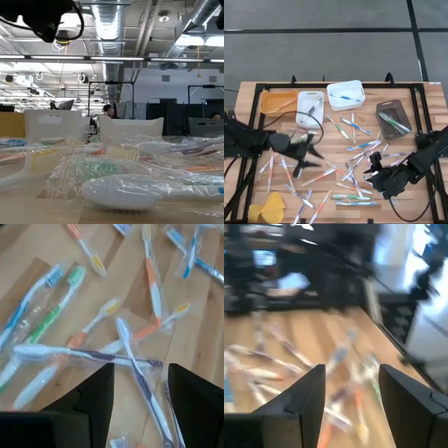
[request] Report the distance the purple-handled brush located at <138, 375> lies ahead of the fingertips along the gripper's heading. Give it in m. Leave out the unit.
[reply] 0.121
